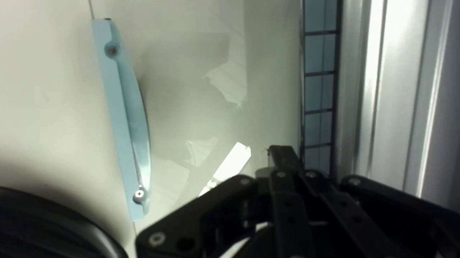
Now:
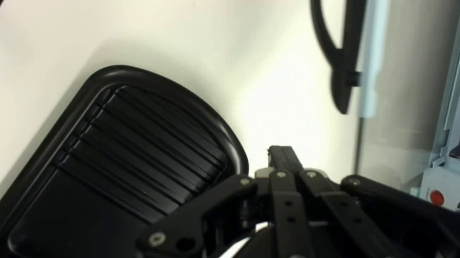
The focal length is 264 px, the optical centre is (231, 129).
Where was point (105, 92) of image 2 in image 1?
out of view
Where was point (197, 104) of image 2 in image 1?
[57, 214]
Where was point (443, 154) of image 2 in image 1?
hidden
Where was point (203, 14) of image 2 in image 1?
[61, 110]
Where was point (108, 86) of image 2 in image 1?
out of view
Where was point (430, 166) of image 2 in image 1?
hidden
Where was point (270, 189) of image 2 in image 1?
on the gripper
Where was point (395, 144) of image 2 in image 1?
hidden
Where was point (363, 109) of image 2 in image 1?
hidden
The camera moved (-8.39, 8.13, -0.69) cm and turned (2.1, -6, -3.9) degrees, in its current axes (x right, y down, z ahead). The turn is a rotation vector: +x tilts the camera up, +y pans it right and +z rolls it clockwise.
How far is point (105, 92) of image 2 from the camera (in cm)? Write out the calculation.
Same point in image 1: out of view, so can't triangulate
Depth by eye ≈ 22.0 cm
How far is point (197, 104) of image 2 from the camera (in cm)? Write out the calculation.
Same point in image 1: (57, 214)
Lens distortion: small
With the camera's turn undone = (57, 214) rotated by (-2.1, 6, 3.9) degrees = (87, 209)
Shift in x = 87 − 197 = -110 px
Pixels from centre = 87 − 231 = -144 px
Depth = (focal length × move right − pixels from centre × move ahead) ÷ shift = (264 × (-8.39) − (-144) × (-0.69)) ÷ (-110) = (-2214.96 − 99.36) ÷ (-110) = -2314.32 ÷ (-110) = 21.0 cm
